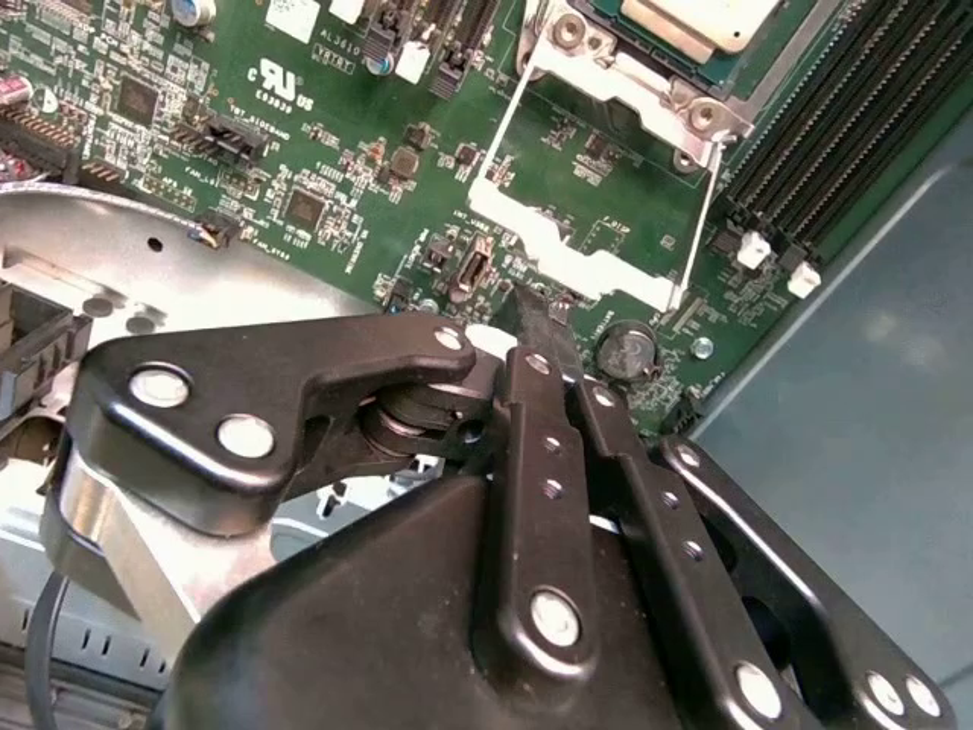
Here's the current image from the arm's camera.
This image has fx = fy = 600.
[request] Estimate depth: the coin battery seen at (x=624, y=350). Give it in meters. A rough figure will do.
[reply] 0.22 m
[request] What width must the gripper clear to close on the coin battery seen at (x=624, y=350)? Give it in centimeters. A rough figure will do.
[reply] 2 cm
